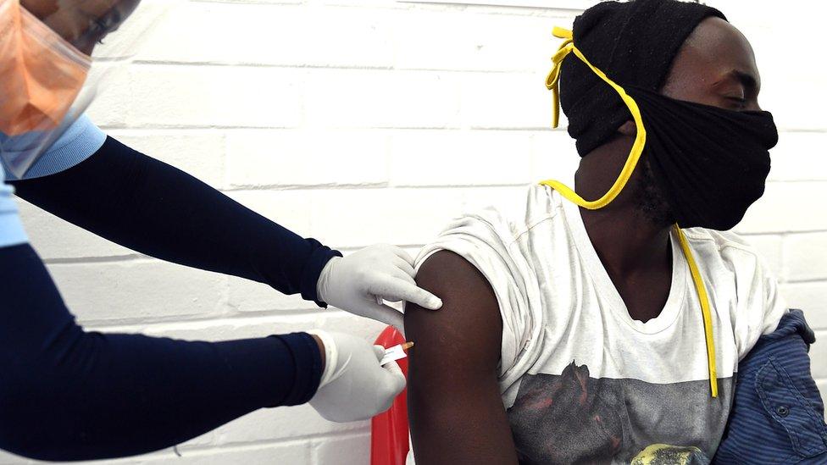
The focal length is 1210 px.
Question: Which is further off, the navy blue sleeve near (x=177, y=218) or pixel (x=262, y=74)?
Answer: pixel (x=262, y=74)

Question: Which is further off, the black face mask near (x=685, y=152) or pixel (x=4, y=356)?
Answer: black face mask near (x=685, y=152)

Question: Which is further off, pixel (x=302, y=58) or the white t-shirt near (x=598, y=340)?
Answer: pixel (x=302, y=58)

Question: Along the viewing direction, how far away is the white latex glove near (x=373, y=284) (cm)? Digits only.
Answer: 131.4

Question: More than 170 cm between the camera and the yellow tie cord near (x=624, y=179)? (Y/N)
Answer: N

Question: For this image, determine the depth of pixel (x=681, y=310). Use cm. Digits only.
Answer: 137.9

